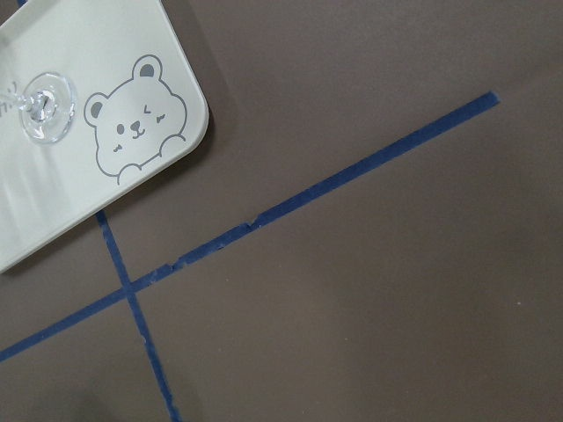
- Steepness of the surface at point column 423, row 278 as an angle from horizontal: 0°
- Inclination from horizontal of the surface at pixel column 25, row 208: 1°
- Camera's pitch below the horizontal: 70°
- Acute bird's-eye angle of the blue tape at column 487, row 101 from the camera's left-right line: 26°
